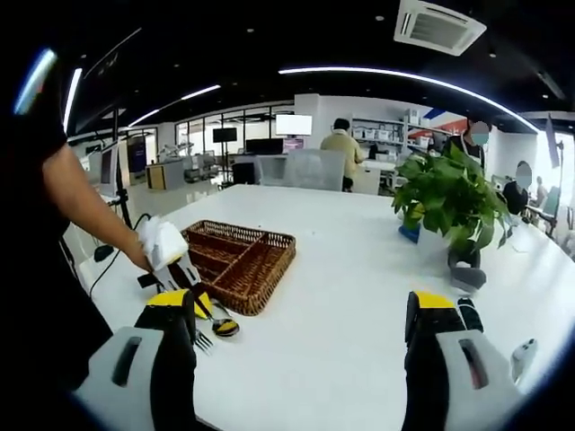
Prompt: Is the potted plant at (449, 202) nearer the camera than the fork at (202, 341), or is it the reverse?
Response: The fork

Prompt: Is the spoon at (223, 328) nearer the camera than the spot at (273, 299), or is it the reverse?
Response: The spoon at (223, 328)

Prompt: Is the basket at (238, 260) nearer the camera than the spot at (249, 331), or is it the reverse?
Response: The spot at (249, 331)

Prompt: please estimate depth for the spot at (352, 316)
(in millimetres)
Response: 318 millimetres

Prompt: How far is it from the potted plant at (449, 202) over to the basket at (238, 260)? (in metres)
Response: 0.508 metres

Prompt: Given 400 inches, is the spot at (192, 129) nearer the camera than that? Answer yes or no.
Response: Yes

